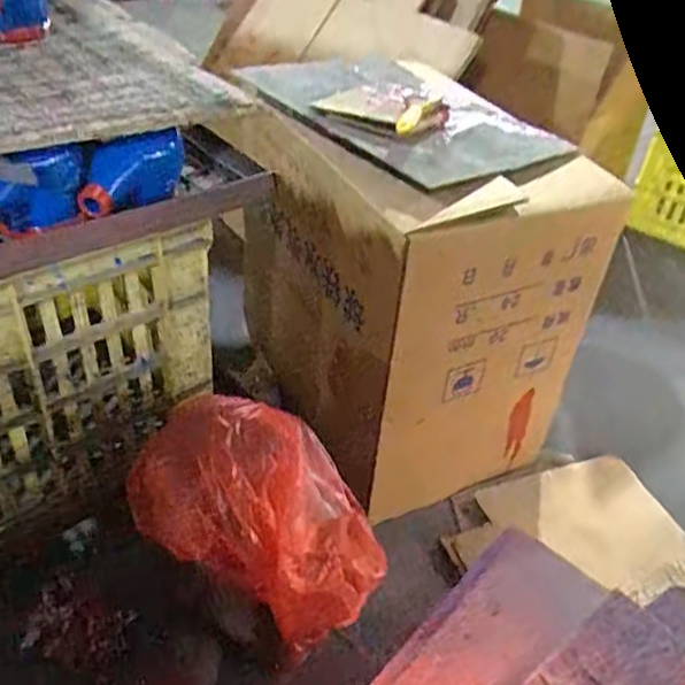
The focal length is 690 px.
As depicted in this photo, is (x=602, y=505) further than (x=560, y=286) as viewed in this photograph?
Yes

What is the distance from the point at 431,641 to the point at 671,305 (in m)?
1.232

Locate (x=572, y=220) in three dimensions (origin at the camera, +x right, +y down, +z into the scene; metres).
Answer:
(0.254, -0.135, 0.763)

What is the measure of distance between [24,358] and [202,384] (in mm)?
255

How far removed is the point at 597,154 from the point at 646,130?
0.529 feet

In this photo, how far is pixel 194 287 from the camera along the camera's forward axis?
0.794m

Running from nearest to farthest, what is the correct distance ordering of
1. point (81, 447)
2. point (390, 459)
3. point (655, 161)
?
point (81, 447), point (390, 459), point (655, 161)

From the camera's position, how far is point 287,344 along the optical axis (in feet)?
3.970

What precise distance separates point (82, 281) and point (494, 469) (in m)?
0.639

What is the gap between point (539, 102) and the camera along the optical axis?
160.1 centimetres

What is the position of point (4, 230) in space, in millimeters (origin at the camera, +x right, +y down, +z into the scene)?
(-277, -92, 566)

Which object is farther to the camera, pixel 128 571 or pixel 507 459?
pixel 507 459

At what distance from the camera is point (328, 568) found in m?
0.603

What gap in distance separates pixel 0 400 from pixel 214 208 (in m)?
0.283

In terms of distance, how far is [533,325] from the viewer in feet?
2.762

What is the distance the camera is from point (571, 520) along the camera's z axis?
98.2 cm

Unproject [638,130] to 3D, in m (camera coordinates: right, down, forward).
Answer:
(0.739, -0.530, 1.728)

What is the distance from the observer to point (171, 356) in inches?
31.02

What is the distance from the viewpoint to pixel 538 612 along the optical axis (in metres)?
0.519

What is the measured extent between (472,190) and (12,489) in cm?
57.2

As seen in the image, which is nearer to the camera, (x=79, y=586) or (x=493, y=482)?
(x=79, y=586)

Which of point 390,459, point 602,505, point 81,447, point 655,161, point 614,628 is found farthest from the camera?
point 655,161

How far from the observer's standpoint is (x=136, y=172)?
686mm
